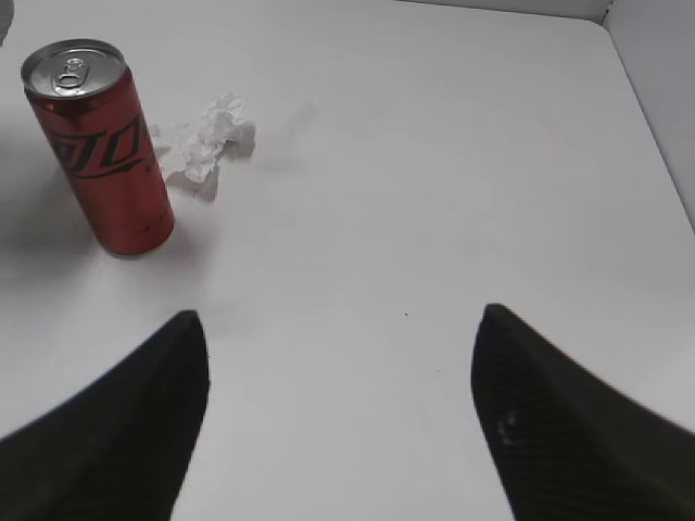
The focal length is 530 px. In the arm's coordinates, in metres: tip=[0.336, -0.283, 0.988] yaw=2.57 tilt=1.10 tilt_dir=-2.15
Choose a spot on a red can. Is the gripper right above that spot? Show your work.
Red can: pixel (100, 147)
Spot straight below the gripper: below the picture
Error right in the picture ≈ -0.132 m
Error up in the picture ≈ 0.178 m
Picture right, in the arm's axes = (cos(yaw), sin(yaw)) = (cos(2.57), sin(2.57)) = (-0.841, 0.541)
Picture up, in the arm's axes = (-sin(yaw), cos(yaw)) = (-0.541, -0.841)
Move = error right × picture right + error up × picture up = -0.132 × (-0.841, 0.541) + 0.178 × (-0.541, -0.841) = (0.015, -0.221) m
Target = tip + move = (0.336, -0.283) + (0.015, -0.221) = (0.351, -0.504) m
Length of the move = √(0.015² + (-0.221)²) = 0.222 m
Lined up (within 0.02 m)? 0.222 ≥ 0.02, so no
